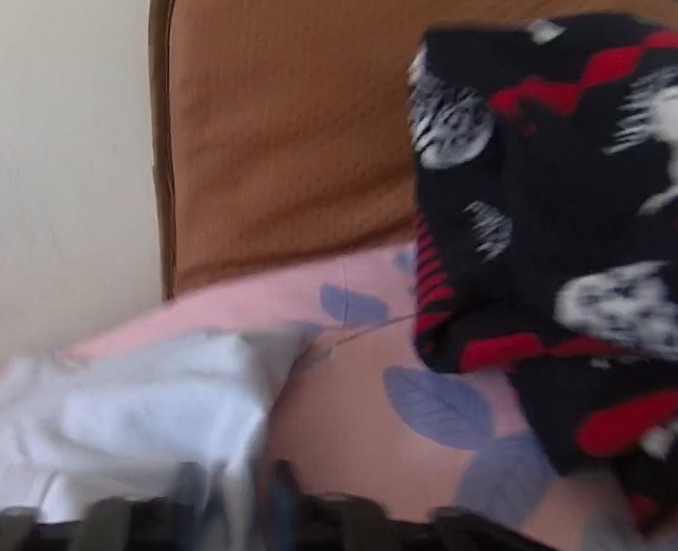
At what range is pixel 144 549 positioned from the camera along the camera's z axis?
76 mm

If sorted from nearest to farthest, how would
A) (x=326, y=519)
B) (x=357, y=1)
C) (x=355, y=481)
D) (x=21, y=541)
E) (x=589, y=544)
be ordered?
1. (x=21, y=541)
2. (x=326, y=519)
3. (x=589, y=544)
4. (x=355, y=481)
5. (x=357, y=1)

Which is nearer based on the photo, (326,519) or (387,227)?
(326,519)

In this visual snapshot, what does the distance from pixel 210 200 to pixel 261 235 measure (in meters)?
0.028

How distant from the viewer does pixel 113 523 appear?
73 millimetres

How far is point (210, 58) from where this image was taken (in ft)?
0.679

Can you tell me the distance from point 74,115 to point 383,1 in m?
0.145

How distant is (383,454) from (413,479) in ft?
0.055

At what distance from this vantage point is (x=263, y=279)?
25.4 cm

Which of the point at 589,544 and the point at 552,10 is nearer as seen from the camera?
the point at 589,544

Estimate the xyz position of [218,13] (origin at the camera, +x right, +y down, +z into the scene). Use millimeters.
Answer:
(-44, -110, 199)

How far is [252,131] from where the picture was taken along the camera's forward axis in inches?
8.63

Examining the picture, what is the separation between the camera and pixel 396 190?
22.9 centimetres

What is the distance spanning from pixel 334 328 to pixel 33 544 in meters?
0.182

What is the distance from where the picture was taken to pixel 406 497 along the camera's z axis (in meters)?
0.152

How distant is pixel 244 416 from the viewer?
0.155 metres

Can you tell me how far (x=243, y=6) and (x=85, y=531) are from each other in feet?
0.651

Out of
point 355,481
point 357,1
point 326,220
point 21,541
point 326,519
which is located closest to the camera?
point 21,541

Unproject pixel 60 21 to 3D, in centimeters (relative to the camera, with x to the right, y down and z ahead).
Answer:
(-11.8, -12.1, 20.0)

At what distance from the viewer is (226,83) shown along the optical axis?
21.1cm

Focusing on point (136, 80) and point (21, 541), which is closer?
point (21, 541)

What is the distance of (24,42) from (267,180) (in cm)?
13.3

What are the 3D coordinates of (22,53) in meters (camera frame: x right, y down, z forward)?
(-0.139, -0.110, 0.203)
